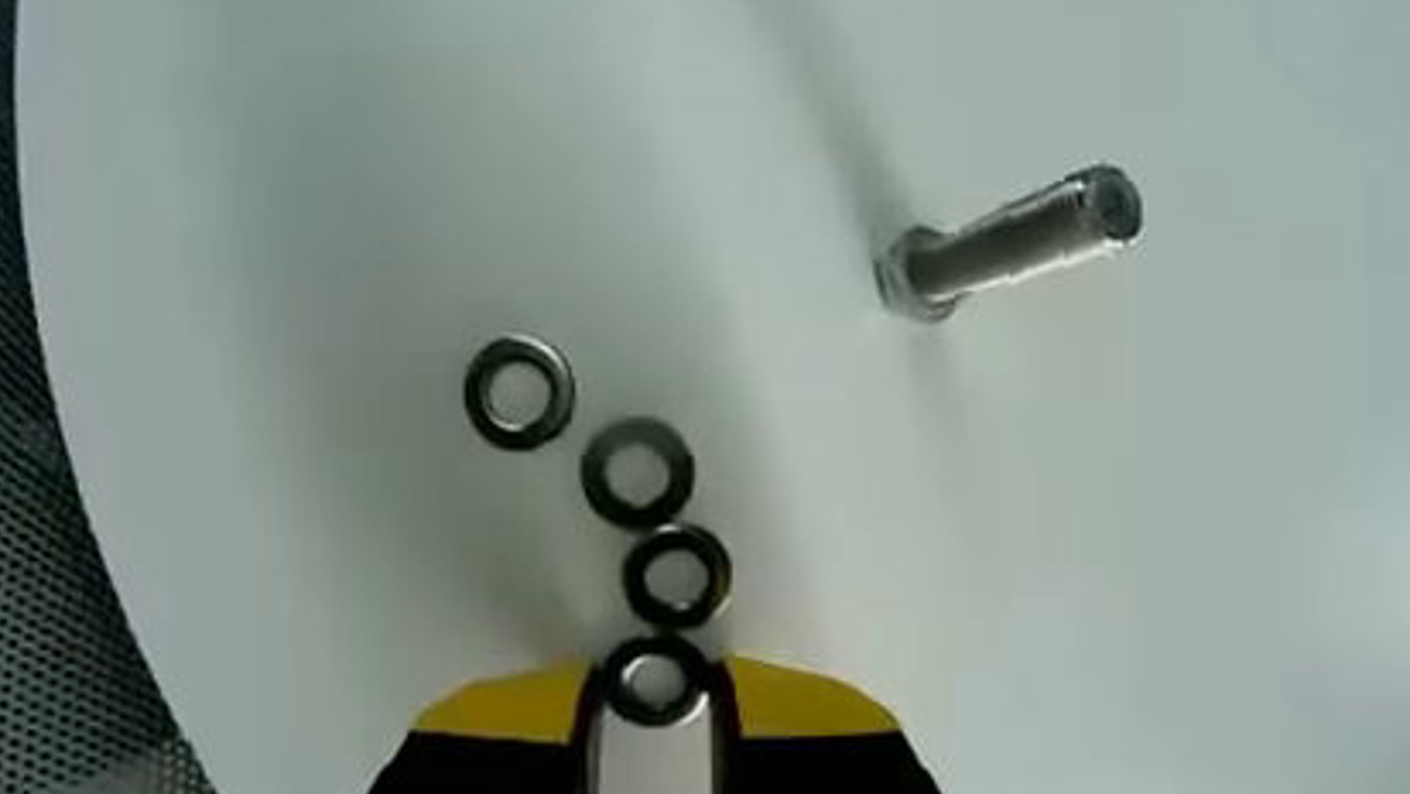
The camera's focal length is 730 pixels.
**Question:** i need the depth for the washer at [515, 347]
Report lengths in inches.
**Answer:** About 5.0 in.

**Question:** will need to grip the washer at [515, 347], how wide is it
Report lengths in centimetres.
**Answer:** About 1.9 cm.

